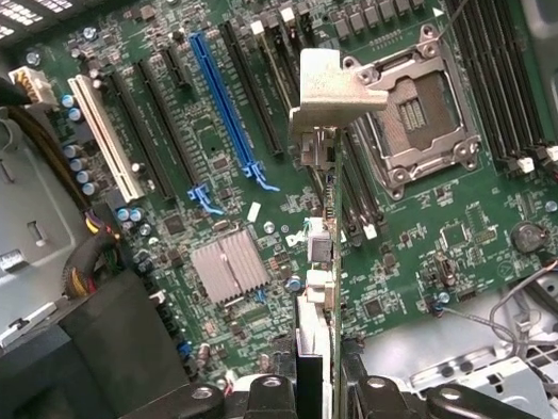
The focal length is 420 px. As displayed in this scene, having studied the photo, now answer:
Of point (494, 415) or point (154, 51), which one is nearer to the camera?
point (494, 415)

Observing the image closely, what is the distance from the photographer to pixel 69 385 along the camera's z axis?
187 millimetres

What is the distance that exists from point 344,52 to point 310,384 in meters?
0.227

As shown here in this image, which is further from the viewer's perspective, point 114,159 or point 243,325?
point 243,325

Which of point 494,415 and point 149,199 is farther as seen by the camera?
point 149,199

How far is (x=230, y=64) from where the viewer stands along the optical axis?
284 mm

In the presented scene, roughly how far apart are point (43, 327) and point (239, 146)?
0.156 metres

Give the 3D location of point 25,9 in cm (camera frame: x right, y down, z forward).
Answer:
(-14.7, -11.6, 25.0)

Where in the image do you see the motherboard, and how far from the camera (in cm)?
(218, 173), 29.5 cm

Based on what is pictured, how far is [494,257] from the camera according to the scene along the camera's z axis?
0.304 meters

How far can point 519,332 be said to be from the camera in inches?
12.96

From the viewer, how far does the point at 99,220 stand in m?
0.265

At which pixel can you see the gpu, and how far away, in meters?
(313, 322), 0.146 meters

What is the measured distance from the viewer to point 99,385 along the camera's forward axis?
0.646 ft

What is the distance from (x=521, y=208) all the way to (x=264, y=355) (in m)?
0.218

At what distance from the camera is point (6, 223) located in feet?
0.731

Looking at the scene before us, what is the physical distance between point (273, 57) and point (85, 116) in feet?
0.419

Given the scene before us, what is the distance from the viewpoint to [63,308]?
0.225 meters

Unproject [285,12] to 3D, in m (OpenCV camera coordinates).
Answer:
(0.004, -0.121, 0.263)
